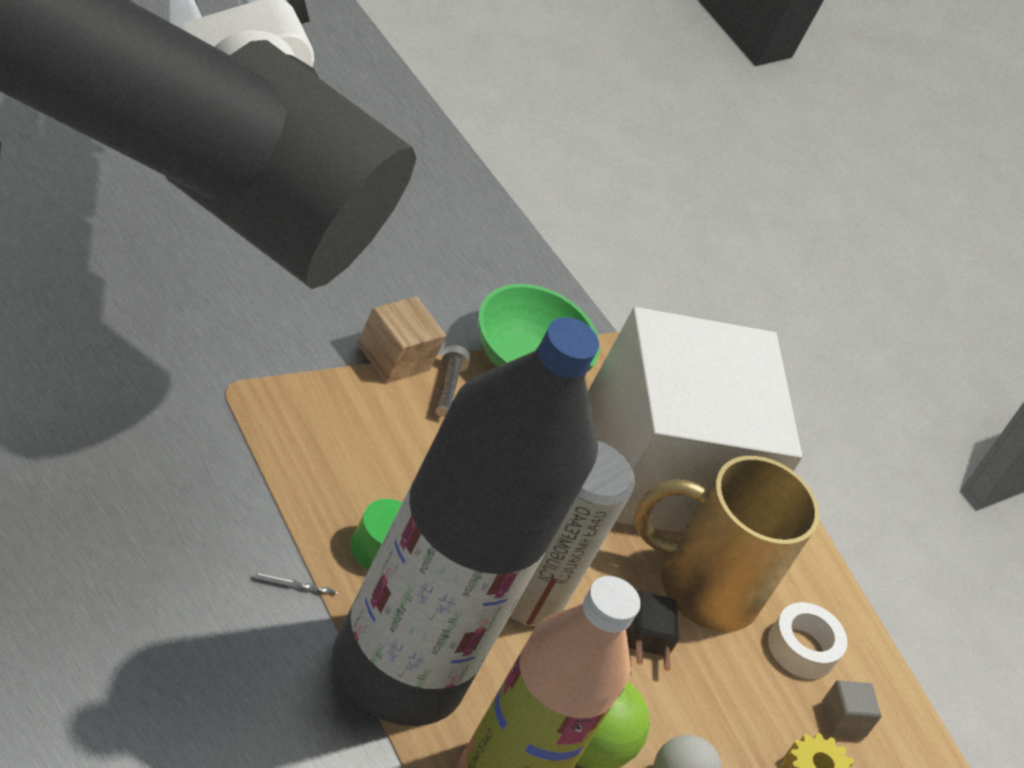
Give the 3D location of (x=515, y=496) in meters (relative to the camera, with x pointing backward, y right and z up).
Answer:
(-1.532, 0.002, -0.063)

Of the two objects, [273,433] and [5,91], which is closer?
[5,91]

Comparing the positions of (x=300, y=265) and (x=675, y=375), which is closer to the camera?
(x=300, y=265)

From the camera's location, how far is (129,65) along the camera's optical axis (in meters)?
1.58

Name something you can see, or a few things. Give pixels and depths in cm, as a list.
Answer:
- box (690, 405): 182.3 cm
- bottle (559, 685): 157.4 cm

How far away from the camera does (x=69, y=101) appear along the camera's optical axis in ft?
5.18

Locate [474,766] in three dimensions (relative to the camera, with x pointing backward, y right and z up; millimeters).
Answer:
(-1655, -23, -230)

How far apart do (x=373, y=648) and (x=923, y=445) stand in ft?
6.00

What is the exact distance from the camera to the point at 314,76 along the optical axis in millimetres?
1686

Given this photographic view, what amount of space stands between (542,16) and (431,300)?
71.04 inches

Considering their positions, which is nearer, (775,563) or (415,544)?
(415,544)

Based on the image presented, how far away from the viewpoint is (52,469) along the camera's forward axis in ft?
5.67

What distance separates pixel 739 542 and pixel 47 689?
45.2 cm

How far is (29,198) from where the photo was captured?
1.88 m

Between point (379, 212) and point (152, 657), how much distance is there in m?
0.31

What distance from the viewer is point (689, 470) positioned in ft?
5.99

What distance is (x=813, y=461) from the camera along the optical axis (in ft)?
10.81

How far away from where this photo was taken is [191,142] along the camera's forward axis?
1.62 m
